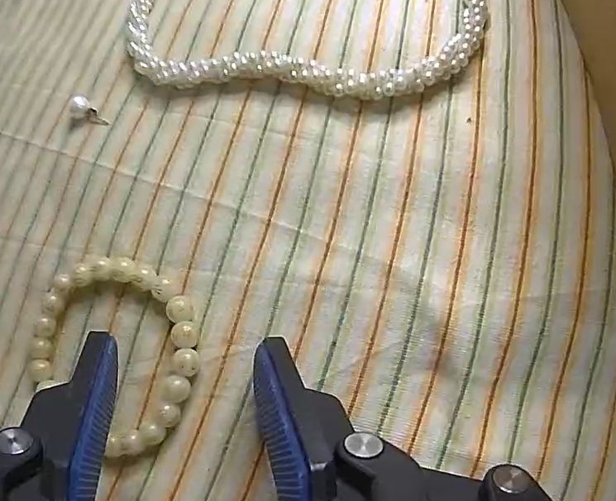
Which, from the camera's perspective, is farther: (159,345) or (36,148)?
(36,148)

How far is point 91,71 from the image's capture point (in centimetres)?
17.5

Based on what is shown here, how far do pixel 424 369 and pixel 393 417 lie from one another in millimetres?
14

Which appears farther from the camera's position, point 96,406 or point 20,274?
point 20,274

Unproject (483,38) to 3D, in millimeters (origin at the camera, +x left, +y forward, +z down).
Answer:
(-61, 152, -67)

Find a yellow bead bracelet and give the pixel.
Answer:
(88, 273)

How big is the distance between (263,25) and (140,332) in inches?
4.40

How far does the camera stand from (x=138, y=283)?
0.143m

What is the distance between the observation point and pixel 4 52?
0.190 meters

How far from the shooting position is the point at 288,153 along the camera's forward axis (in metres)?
0.151

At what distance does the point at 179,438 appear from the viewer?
0.131 metres

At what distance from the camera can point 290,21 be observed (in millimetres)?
165

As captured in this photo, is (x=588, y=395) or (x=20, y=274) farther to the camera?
(x=20, y=274)

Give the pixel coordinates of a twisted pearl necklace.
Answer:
(303, 73)

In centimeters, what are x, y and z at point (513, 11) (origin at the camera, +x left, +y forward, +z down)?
(-7.6, 15.2, -7.8)

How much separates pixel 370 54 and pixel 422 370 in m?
0.097

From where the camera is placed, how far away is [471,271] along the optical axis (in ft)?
0.435

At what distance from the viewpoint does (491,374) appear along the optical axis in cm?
12.4

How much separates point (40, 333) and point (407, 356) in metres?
0.111
